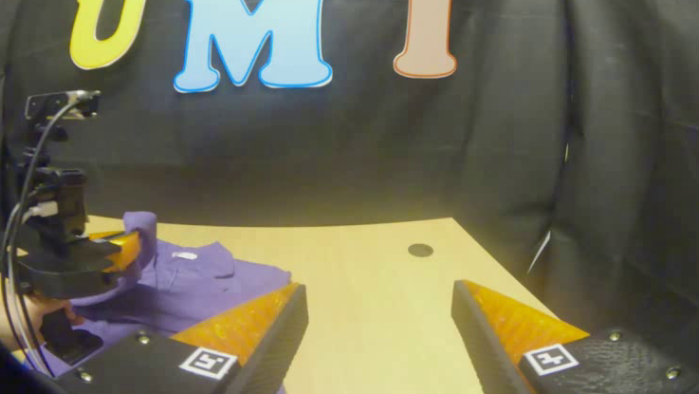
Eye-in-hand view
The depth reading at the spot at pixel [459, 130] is 66 cm.
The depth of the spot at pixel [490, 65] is 58 cm.
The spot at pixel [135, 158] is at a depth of 59 cm.
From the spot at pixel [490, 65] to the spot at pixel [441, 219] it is 44 cm.
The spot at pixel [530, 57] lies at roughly 54 cm from the camera.
